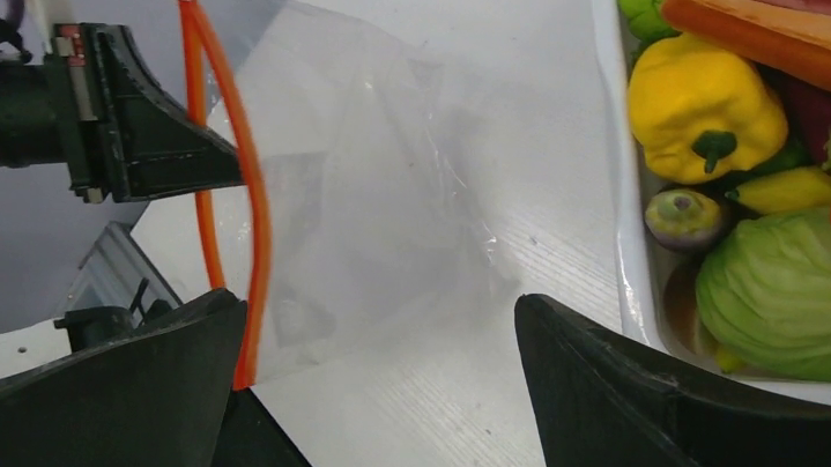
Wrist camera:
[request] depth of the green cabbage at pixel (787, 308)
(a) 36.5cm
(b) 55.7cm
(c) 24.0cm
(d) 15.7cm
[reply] (c)
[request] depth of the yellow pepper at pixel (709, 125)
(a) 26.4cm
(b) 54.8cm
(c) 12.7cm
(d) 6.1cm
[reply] (a)
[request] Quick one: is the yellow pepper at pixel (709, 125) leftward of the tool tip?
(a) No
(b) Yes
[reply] (a)
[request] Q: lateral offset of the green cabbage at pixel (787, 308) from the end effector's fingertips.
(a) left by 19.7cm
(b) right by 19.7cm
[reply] (b)
